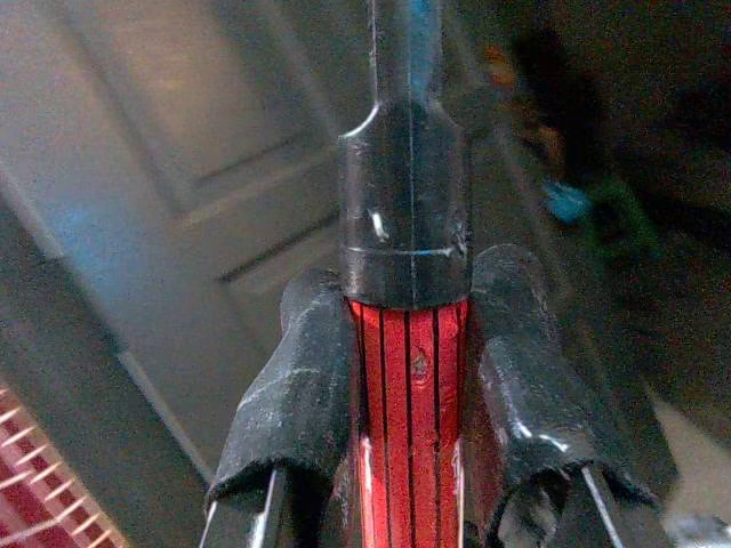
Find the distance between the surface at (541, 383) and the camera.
6.2 cm

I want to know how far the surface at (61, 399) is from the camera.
46.2 cm

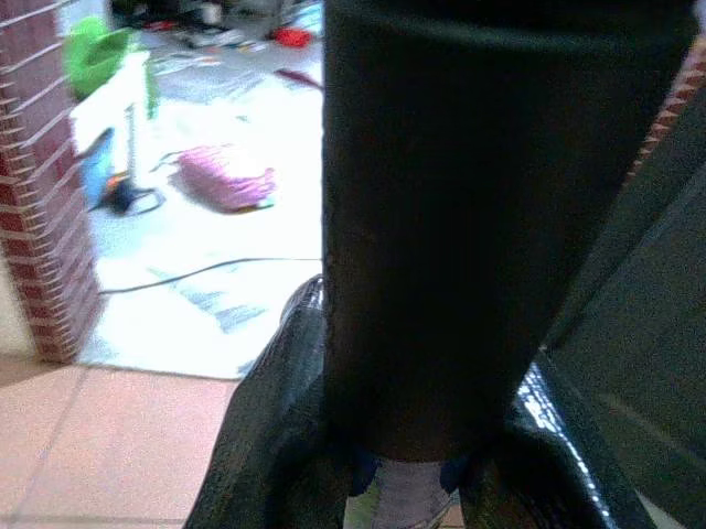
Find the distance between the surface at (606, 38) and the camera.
4.8 cm

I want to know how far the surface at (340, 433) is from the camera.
6.2 cm

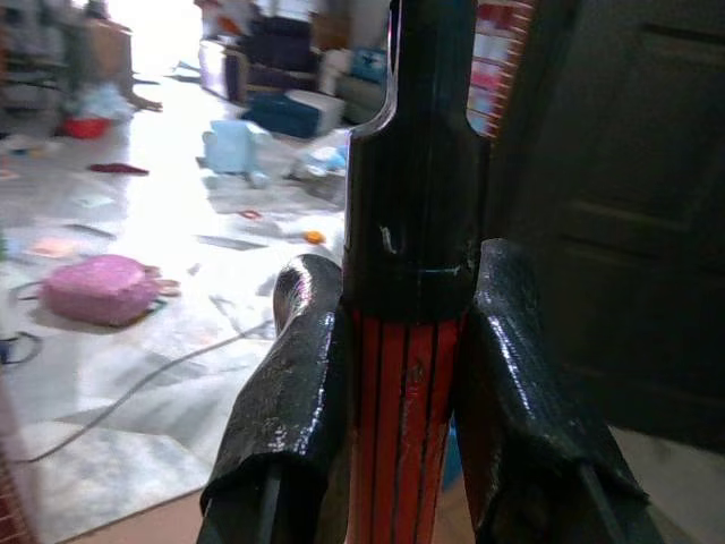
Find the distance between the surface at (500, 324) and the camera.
7.1 cm

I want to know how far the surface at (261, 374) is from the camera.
6.7 cm

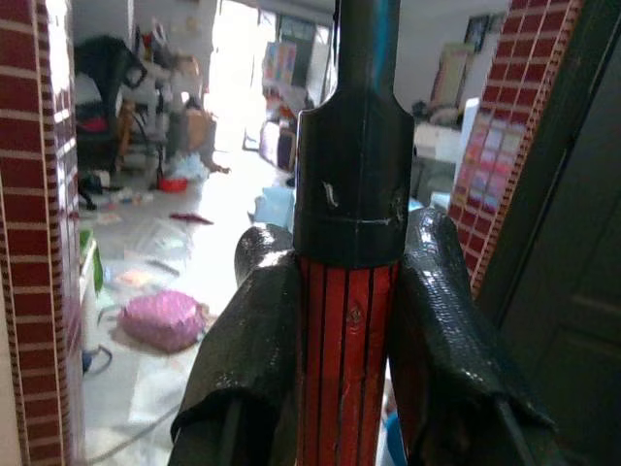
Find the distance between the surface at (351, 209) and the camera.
7.1 cm

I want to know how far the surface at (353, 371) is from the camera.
8.2 cm

